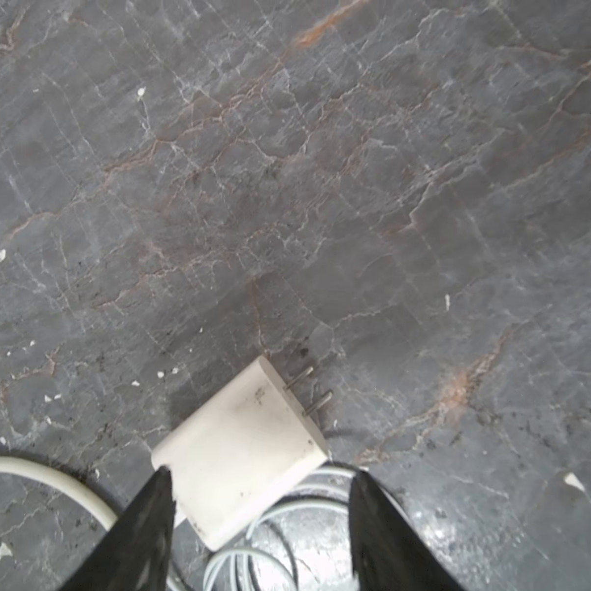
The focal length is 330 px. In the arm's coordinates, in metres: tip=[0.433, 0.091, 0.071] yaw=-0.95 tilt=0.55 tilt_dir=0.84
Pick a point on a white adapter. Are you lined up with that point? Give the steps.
White adapter: at (248, 446)
Spot straight below the gripper: (270, 439)
Error right in the image ≈ -0.008 m
Error up in the image ≈ -0.003 m
Image right, in the arm's axes = (cos(yaw), sin(yaw)) = (cos(-0.95), sin(-0.95)) = (0.582, -0.813)
Image up, in the arm's axes = (-sin(yaw), cos(yaw)) = (0.813, 0.582)
Move = error right × image right + error up × image up = -0.008 × (0.582, -0.813) + (-0.003) × (0.813, 0.582) = (-0.007, 0.005) m
Target = tip + move = (0.433, 0.091) + (-0.007, 0.005) = (0.426, 0.096) m
Distance to move = √((-0.007)² + 0.005²) = 0.009 m
Lined up (within 0.02 m)? 0.009 < 0.02, so yes
